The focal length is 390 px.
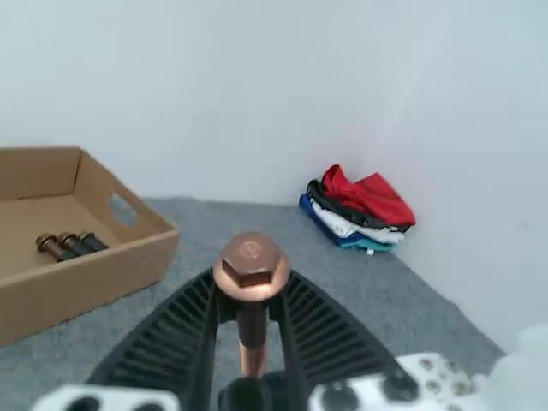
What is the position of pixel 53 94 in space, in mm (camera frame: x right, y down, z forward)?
(-245, -124, 433)

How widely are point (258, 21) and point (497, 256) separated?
0.526 metres

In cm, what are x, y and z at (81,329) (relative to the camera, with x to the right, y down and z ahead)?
(-16.7, 10.8, 33.9)

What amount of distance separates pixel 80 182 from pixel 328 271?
375 millimetres

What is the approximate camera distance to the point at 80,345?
325 mm

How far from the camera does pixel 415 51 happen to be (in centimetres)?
73.4

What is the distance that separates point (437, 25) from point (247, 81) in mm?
412

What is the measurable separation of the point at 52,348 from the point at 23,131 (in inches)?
10.10

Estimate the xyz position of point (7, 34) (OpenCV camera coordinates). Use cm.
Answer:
(-26.1, -16.8, 37.7)

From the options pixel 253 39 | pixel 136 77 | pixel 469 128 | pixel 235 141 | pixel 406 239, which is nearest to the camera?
pixel 136 77

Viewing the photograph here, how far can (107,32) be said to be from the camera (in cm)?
42.9

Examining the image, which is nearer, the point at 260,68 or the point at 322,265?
the point at 260,68

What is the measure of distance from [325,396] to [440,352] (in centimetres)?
54.4

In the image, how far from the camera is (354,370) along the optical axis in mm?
83

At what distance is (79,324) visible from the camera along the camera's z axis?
1.123 ft

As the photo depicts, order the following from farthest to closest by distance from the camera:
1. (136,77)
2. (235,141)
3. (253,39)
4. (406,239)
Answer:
(406,239) → (235,141) → (253,39) → (136,77)

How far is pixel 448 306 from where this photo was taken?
0.675m

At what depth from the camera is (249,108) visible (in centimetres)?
59.5

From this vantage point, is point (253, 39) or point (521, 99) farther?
point (521, 99)

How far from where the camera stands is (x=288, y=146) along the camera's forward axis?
2.255 ft

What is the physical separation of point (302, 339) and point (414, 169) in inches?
28.37

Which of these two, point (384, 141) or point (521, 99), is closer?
point (521, 99)

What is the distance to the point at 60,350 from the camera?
314 millimetres
